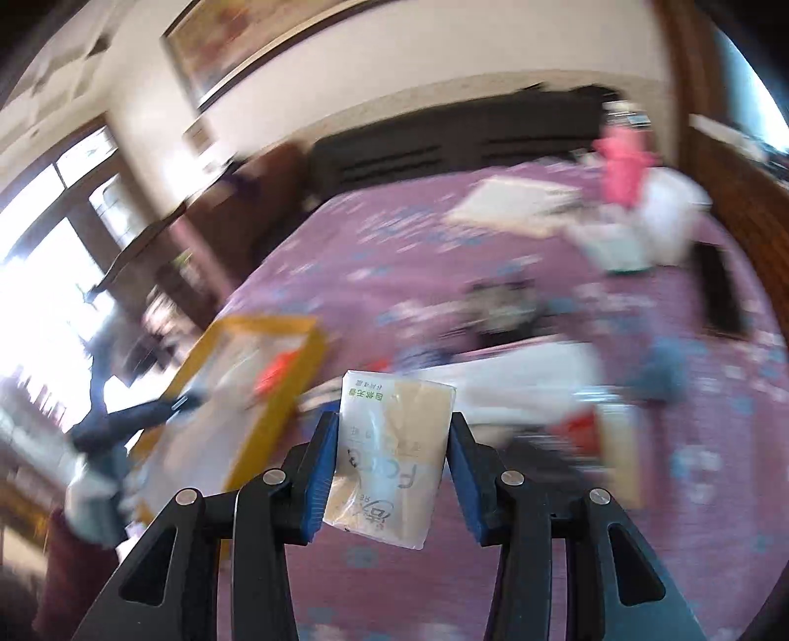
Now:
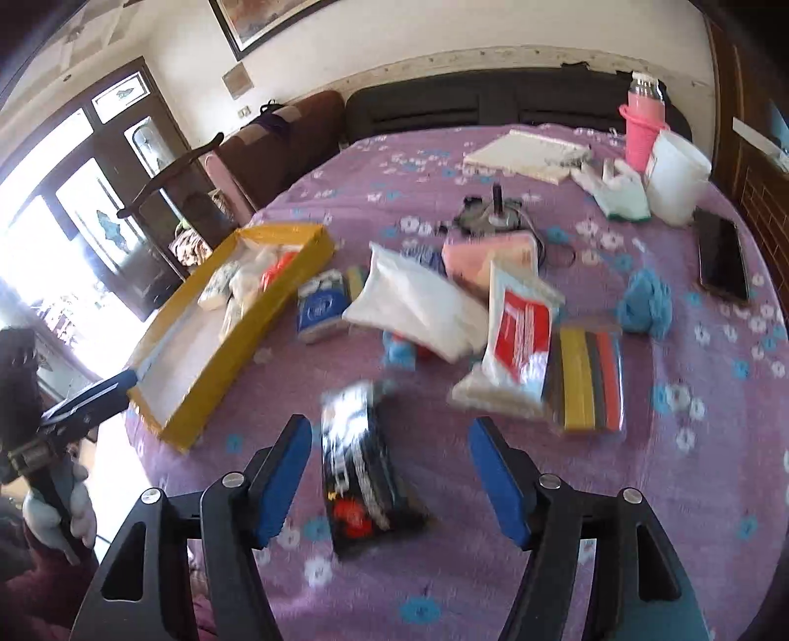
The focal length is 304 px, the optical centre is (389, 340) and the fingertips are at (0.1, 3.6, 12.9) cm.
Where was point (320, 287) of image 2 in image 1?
[331, 401]
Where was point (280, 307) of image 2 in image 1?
[285, 418]
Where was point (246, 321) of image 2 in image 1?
[252, 439]
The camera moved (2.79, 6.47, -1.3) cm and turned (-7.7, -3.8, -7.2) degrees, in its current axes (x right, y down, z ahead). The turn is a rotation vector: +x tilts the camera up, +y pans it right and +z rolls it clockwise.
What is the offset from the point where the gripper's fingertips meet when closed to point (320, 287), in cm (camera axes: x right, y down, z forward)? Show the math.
Same point in image 1: (331, 401)
Lens distortion: small
Without the rotation = (331, 401) rotated by (7.7, 3.8, 7.2) degrees = (348, 353)
Shift in y = 353 − 287 = 66 px
Pixels from centre = 353 − 340 = 13 px
Depth = (focal length × move down − pixels from centre × move ahead) / shift = (304 × 6.47 − 13 × (-1.3)) / 66 = (1966.88 − (-16.9)) / 66 = 1983.78 / 66 = 30.1 cm
Right of the camera ≈ -7.0 cm
Down from the camera ≈ -5.4 cm
Offset = (right, down, depth) − fingertips = (-7.0, -5.4, 30.1) − (0.1, 3.6, 12.9) = (-7.1, -9.0, 17.2) cm
If I closed now, would that point be between the fingertips? no
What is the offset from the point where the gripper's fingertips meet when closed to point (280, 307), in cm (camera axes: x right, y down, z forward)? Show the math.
Same point in image 1: (285, 418)
Lens distortion: too large to triangulate
Depth ≈ 32.7 cm
Right of the camera ≈ -12.4 cm
Down from the camera ≈ -3.7 cm
Offset = (right, down, depth) − fingertips = (-12.4, -3.7, 32.7) − (0.1, 3.6, 12.9) = (-12.5, -7.3, 19.8) cm
If I closed now, would that point be between the fingertips? no
